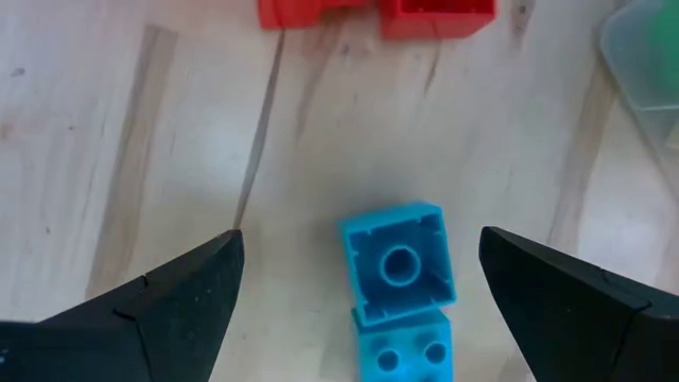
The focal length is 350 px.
Turn the image upside down: which of the red block at (416, 19) or the blue block at (395, 239) would now appear higher?
The blue block
Looking from the bottom of the picture upward, is the red block at (416, 19) seen earlier than the blue block at (395, 239)?
No
